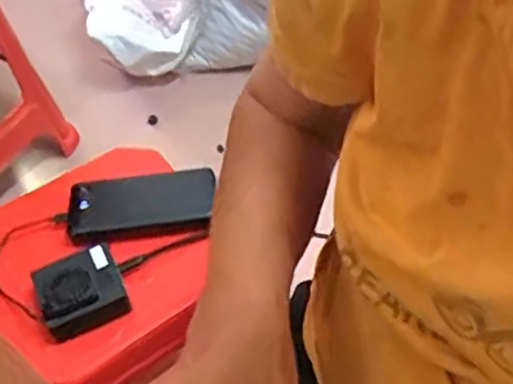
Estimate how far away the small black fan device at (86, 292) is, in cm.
63.5
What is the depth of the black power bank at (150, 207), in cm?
70.6
